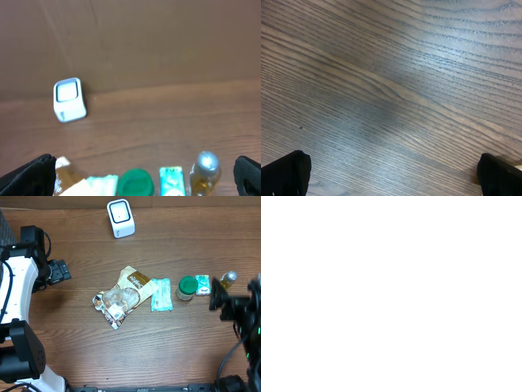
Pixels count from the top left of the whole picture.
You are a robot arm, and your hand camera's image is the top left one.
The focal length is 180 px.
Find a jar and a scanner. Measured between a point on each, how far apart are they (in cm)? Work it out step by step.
Jar: pixel (136, 183), depth ≈ 32.1 cm
Scanner: pixel (69, 99), depth ≈ 56.9 cm
Offset across the image ≈ 27.4 cm
Depth offset = 56.9 - 32.1 = 24.8 cm
Straight-line distance = √(offset across the image² + depth offset²) = √(27.4² + 24.8²) = 37.0 cm
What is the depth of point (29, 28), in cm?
53.9
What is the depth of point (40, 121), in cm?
61.6
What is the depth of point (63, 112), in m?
0.557
